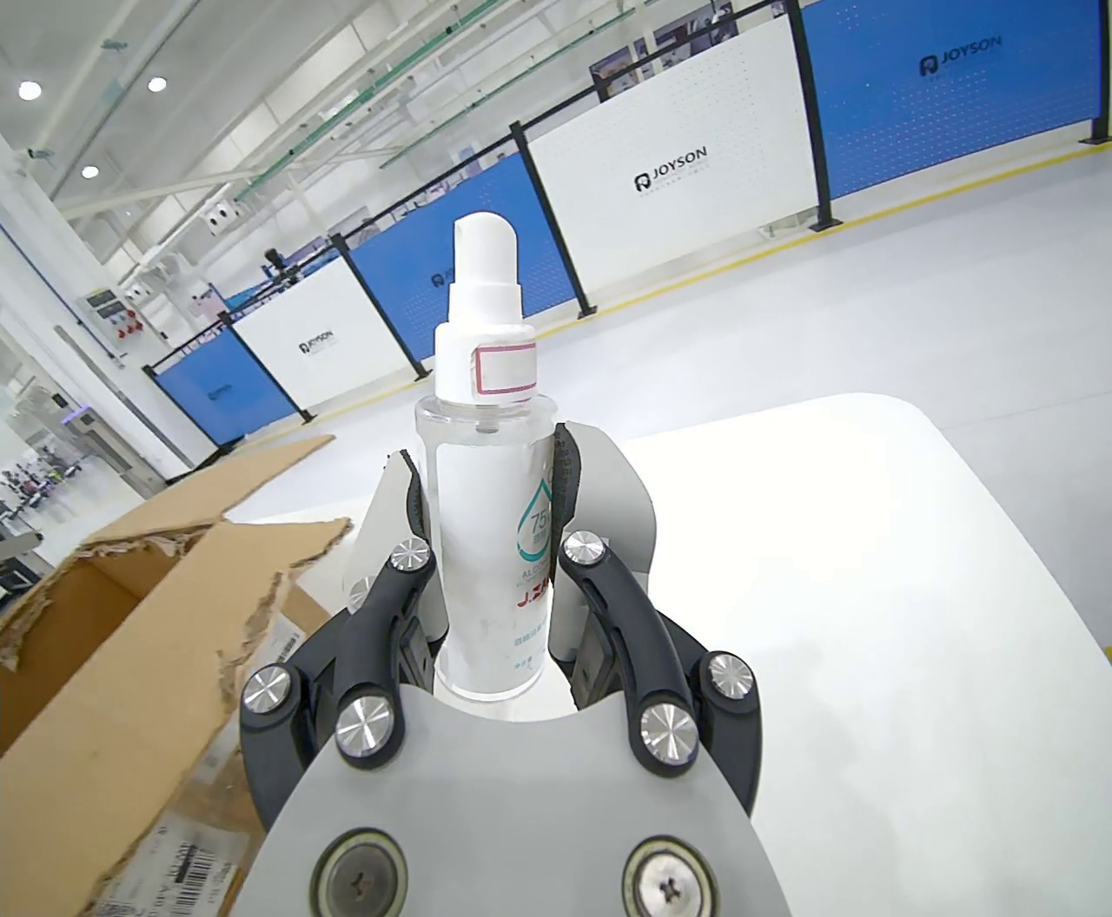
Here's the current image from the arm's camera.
**Question:** Which direction, right or left, gets the bottle located at x=484, y=428 over to the box located at x=75, y=610?
**Answer:** left

**Question:** Measured from the camera, is the box located at x=75, y=610 closer or farther than the bottle located at x=484, y=428?
**Answer:** farther

**Question:** Is the bottle located at x=484, y=428 narrower than a width of 60 millimeters? Reply YES or NO.
**Answer:** YES.

**Question:** Considering only the image's vertical axis, to reach the box located at x=75, y=610, which way does the bottle located at x=484, y=428 need to move?
**Answer:** down

